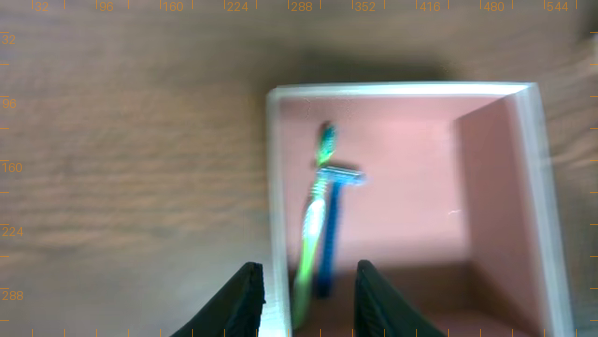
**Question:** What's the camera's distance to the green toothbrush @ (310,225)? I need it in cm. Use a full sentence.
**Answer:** The green toothbrush @ (310,225) sits 27.5 cm from the camera.

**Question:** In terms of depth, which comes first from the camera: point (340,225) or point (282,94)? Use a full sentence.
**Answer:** Looking at point (340,225) and point (282,94), what sits nearer the lens is point (282,94).

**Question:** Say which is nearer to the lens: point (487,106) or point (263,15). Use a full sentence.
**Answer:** Between point (263,15) and point (487,106), the nearer to the camera turns out to be point (487,106).

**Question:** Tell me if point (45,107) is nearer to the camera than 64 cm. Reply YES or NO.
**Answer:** YES

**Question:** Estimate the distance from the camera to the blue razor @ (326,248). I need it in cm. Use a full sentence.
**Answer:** The camera is separated from the blue razor @ (326,248) by 27.9 cm.

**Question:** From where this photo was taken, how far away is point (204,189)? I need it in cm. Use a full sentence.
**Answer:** From the viewpoint of this photo, point (204,189) is 27.7 cm away.

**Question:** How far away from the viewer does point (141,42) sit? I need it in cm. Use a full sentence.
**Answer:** The range from the camera to point (141,42) is 28.4 cm.

